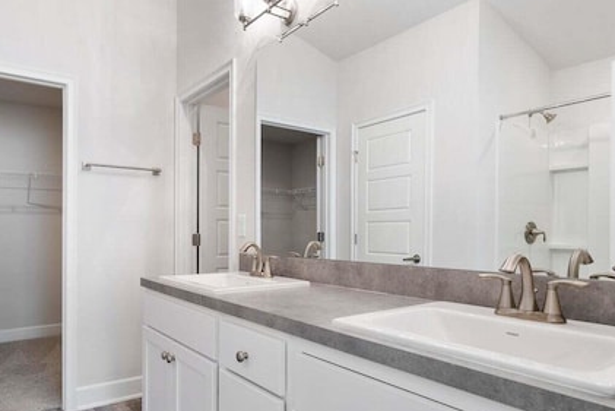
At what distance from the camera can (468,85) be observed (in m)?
1.39

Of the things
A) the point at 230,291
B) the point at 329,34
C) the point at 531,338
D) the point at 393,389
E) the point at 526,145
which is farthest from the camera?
the point at 329,34

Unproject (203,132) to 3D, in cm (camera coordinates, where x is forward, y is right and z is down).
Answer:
(300, -71, -49)

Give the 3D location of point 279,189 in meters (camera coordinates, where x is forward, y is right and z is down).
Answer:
(2.16, -0.14, -0.07)

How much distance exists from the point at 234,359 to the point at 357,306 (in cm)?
41

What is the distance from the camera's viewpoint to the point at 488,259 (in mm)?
1310

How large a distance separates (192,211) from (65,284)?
91cm

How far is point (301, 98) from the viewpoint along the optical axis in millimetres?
2050

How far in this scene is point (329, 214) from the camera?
73.7 inches

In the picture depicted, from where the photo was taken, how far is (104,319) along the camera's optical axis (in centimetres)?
269

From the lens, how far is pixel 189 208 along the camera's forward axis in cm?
296

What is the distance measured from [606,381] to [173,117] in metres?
2.90

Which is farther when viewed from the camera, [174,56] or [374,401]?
[174,56]

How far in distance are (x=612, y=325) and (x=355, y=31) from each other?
4.37 feet

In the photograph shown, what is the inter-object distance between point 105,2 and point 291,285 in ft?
7.52

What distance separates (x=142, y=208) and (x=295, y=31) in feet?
5.11

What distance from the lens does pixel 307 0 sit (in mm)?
2051

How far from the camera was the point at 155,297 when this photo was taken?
186 centimetres

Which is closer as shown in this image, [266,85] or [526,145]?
[526,145]

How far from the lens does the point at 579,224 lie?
1.15 m

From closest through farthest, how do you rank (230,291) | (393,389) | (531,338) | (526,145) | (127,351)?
(393,389)
(531,338)
(526,145)
(230,291)
(127,351)

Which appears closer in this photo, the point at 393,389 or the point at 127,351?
the point at 393,389

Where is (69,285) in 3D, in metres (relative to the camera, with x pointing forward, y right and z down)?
(2.56, -1.45, 0.49)
